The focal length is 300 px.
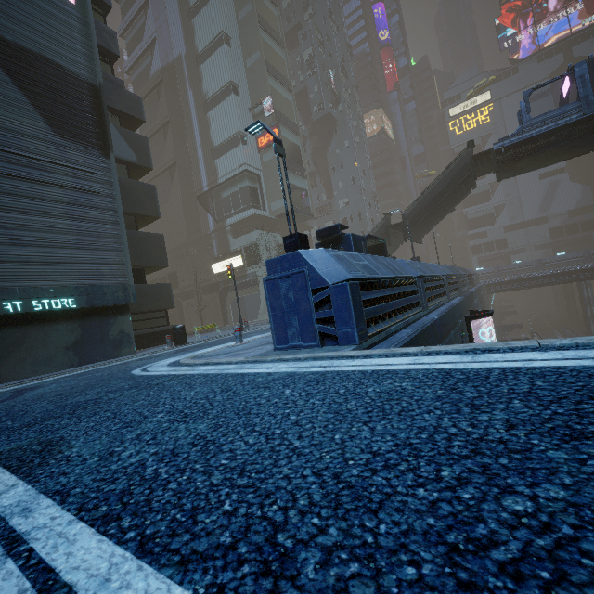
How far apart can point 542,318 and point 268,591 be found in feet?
308

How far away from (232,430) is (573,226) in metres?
90.9

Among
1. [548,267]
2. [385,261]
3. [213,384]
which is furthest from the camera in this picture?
[548,267]

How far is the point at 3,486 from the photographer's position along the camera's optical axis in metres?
2.04

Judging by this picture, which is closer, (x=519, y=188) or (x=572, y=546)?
(x=572, y=546)

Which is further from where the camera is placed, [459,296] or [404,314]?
[459,296]

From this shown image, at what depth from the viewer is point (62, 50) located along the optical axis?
12094 millimetres

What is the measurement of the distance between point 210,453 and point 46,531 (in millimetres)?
850

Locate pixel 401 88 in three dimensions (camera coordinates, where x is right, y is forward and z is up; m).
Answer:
(27.84, 79.19, 55.55)

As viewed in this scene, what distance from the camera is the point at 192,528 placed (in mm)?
1298

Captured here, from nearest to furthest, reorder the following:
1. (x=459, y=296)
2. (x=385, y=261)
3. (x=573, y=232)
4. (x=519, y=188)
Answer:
1. (x=385, y=261)
2. (x=459, y=296)
3. (x=573, y=232)
4. (x=519, y=188)

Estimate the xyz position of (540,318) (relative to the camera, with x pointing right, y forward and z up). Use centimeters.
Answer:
(5999, 7312, -537)

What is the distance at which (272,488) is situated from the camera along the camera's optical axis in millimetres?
1489

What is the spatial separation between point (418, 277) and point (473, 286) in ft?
77.4

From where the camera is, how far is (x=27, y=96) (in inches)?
428

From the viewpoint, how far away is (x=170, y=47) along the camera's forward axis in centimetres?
3972

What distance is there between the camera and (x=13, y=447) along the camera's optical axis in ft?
9.39

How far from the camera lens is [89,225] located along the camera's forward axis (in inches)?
468

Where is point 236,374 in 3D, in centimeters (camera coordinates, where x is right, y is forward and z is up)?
(-95, 462, -121)

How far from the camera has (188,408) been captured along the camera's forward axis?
317cm

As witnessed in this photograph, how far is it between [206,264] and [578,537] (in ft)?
132

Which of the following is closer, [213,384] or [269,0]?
[213,384]

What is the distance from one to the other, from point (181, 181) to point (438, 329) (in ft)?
133
